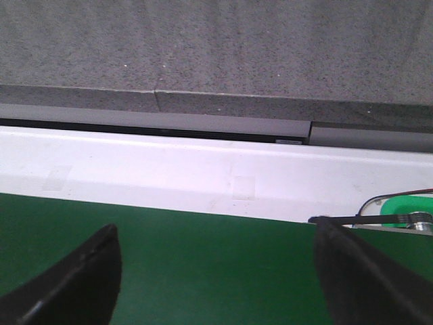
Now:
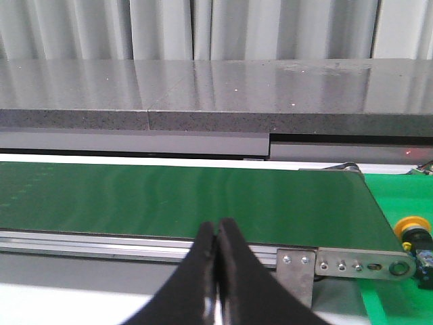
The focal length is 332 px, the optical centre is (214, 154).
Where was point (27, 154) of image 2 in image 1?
[20, 127]
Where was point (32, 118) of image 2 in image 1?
[14, 95]
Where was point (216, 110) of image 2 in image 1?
[244, 91]
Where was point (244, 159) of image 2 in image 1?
[277, 141]
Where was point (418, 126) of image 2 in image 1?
out of view
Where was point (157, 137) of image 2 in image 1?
[169, 117]
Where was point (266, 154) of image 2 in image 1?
[306, 136]
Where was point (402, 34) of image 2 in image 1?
out of view
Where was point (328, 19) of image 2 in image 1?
out of view
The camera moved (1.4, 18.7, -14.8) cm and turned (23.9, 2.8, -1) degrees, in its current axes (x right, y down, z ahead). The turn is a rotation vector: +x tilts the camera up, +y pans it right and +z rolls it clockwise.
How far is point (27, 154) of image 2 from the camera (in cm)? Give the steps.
In image 1: (20, 127)
Lens distortion: small
With the camera's turn undone = (20, 127) rotated by (-23.9, -2.8, 1) degrees = (-15, 267)
Parallax in y = 267 - 154 = 113 px
Pixels from centre = 267 - 154 = 113 px
Depth = (focal length * move down - pixels from centre * move ahead) / parallax = (332 * 18.7 - 113 * (-14.8)) / 113 = (6208.4 - (-1672.4)) / 113 = 7880.8 / 113 = 69.7 cm
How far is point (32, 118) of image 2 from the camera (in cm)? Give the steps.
In image 1: (14, 95)
Lens distortion: small
With the camera's turn undone = (14, 95) rotated by (-23.9, -2.8, 1) degrees = (-12, 232)
Parallax in y = 232 - 118 = 114 px
Pixels from centre = 232 - 154 = 78 px
Depth = (focal length * move down - pixels from centre * move ahead) / parallax = (332 * 18.7 - 78 * (-14.8)) / 114 = (6208.4 - (-1154.4)) / 114 = 7362.8 / 114 = 64.6 cm
